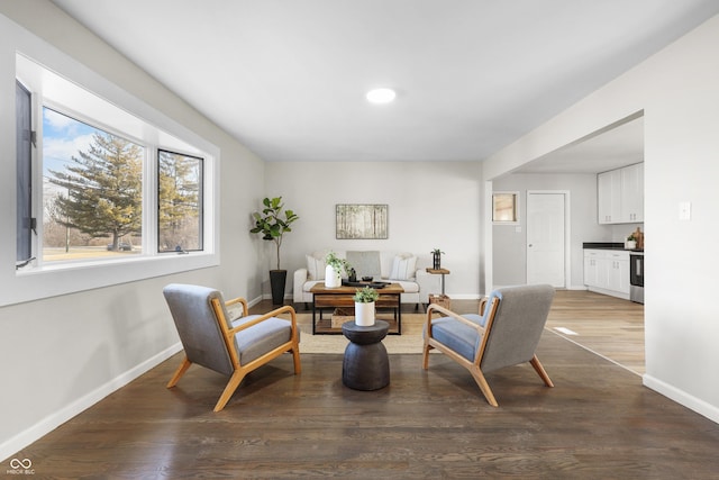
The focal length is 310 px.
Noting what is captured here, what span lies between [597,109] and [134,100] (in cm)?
396

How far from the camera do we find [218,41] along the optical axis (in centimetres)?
213

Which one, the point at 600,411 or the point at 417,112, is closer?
the point at 600,411

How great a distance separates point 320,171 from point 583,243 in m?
5.49

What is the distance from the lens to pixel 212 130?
146 inches

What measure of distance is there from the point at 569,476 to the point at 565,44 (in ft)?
8.56

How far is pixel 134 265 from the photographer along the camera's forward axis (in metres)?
2.49

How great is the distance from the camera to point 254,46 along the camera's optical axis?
7.18 ft

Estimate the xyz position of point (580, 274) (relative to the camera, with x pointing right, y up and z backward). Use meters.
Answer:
(4.49, -0.71, -6.29)

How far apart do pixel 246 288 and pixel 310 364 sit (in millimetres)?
2394

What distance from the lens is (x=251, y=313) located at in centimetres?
459

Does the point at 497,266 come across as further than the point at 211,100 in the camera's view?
Yes

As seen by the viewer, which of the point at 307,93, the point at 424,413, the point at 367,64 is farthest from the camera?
the point at 307,93

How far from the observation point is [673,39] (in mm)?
2096

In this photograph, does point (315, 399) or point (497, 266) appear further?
point (497, 266)

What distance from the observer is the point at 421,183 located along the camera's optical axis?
5.65 meters

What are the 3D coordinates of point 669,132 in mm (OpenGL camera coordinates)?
(2166, 755, -2164)

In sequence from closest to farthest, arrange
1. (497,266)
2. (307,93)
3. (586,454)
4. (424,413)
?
(586,454) → (424,413) → (307,93) → (497,266)

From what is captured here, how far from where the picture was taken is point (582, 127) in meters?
3.02

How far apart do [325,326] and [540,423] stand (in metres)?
2.49

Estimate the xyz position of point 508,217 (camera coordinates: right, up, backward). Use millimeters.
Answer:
(3018, 456, -6270)

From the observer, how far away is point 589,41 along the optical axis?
6.87ft

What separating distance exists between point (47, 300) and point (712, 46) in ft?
14.0
